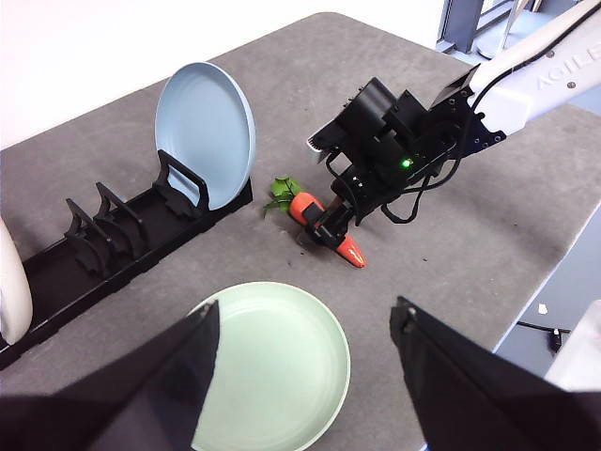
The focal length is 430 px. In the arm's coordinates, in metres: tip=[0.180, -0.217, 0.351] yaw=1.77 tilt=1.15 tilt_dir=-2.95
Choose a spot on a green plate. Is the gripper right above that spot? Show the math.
Green plate: pixel (278, 387)
Where the gripper would land: below the image
Offset right in the image ≈ -0.030 m
Offset up in the image ≈ 0.129 m
Image right, in the arm's axes = (cos(yaw), sin(yaw)) = (cos(1.77), sin(1.77)) = (-0.198, 0.980)
Image up, in the arm's axes = (-sin(yaw), cos(yaw)) = (-0.980, -0.198)
Move = offset right · image right + offset up · image up = -0.030 · (-0.198, 0.980) + 0.129 · (-0.980, -0.198) = (-0.120, -0.055) m
Target = tip + move = (0.180, -0.217) + (-0.120, -0.055) = (0.060, -0.272) m
Length of the move = √((-0.120)² + (-0.055)²) = 0.132 m
Lined up (within 0.02 m)? 0.132 ≥ 0.02, so no
